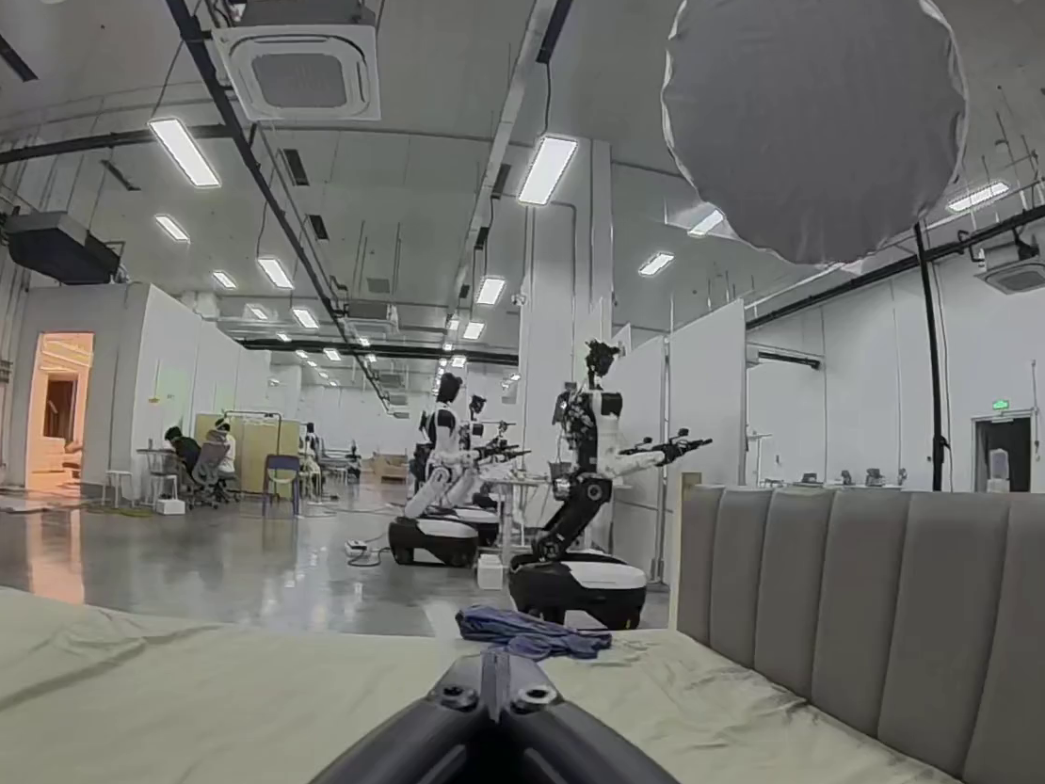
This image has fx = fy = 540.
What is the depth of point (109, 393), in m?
6.165
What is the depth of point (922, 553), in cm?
55.0
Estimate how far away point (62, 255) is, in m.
5.378
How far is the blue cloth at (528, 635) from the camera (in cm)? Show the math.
Physical span ≈ 31.5 cm
Edge pixels: (456, 620), (600, 651)
Span in the image = √((600 − 456)² + (651 − 620)²) = 147 px
Distance from the camera = focal length × physical span ÷ span in the image = 540 × 31.5 ÷ 147 = 115.7 cm
